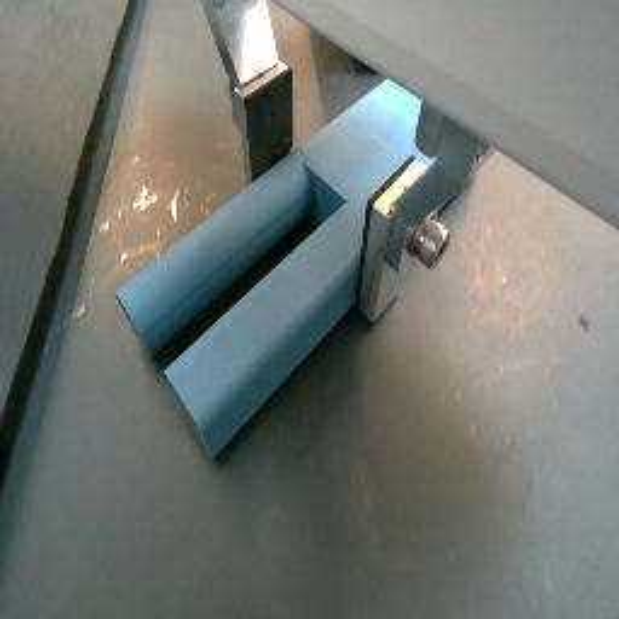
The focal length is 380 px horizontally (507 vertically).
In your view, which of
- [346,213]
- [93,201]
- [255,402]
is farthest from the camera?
[93,201]

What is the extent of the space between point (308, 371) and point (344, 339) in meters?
0.016

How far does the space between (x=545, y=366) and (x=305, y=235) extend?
0.322 ft

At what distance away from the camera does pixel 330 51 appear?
227 millimetres

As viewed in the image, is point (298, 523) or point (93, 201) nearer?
point (298, 523)

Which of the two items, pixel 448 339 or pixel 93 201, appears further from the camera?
pixel 93 201

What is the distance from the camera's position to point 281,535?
0.349ft

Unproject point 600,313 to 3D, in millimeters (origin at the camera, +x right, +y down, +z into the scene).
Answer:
(112, 1, 140)

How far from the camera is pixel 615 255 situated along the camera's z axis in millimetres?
153

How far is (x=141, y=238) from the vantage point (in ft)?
0.520

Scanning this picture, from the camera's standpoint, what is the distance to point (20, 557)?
0.343 feet

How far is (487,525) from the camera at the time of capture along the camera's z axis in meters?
0.107

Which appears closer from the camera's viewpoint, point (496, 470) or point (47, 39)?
point (496, 470)

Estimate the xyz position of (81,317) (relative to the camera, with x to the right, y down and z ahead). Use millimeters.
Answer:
(-83, 2, 141)

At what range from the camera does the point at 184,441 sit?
119 mm

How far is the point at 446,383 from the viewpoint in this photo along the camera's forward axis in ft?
0.418

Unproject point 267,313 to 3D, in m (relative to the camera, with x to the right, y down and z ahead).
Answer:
(-0.012, 0.001, 0.124)

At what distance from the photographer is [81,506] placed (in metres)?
0.110

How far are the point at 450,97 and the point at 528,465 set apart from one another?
0.090 metres

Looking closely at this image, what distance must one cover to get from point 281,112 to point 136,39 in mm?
141

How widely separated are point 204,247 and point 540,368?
0.124 m

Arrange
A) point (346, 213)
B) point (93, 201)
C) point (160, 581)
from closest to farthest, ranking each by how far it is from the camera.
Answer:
point (160, 581)
point (346, 213)
point (93, 201)

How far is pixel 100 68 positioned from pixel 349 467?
196 mm
